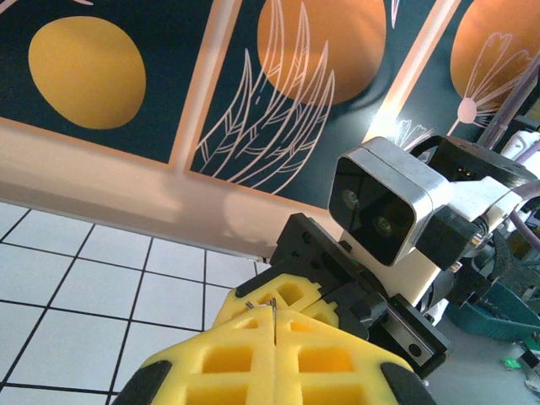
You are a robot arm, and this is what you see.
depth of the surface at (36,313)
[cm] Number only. 40.3
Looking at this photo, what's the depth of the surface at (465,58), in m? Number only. 0.621
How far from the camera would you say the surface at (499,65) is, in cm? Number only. 63.7
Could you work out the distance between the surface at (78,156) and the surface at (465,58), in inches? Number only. 29.1
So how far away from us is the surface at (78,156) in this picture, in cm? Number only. 60.5
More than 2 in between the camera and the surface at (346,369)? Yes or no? yes
